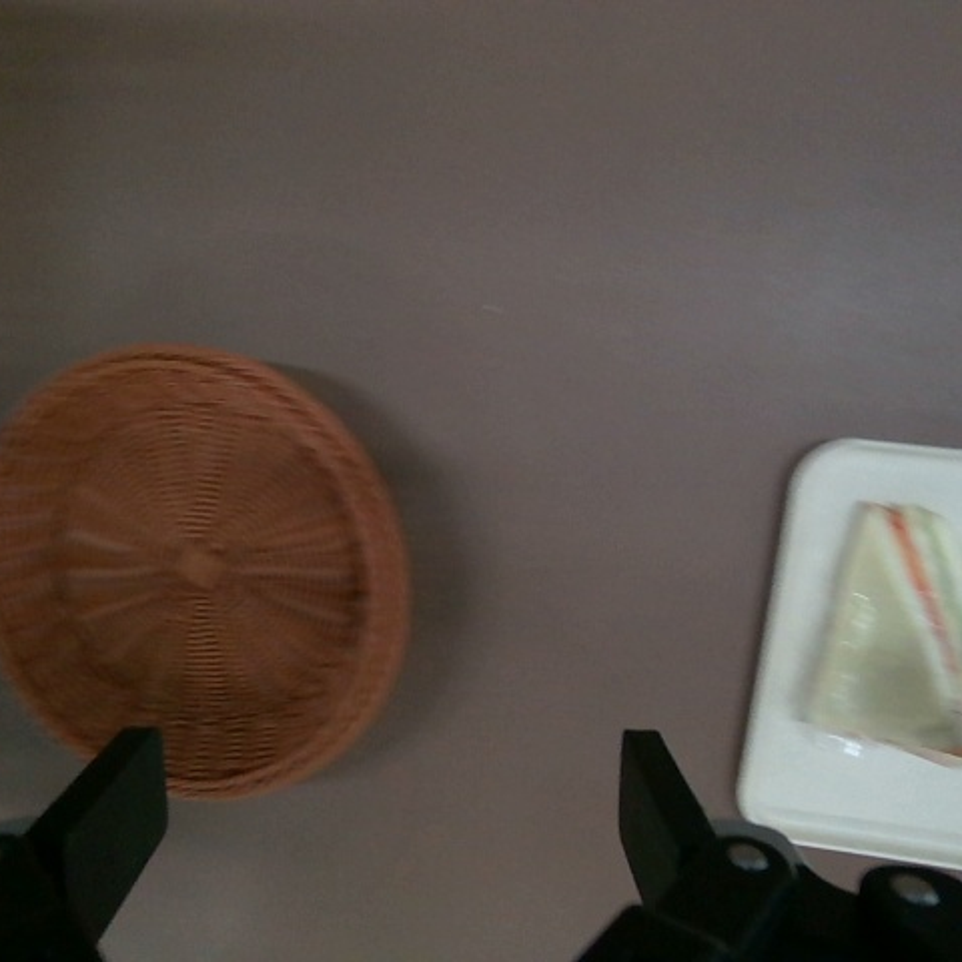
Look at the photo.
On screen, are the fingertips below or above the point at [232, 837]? above
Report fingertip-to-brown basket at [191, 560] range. 0.394 meters
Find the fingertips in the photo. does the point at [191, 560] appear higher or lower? higher
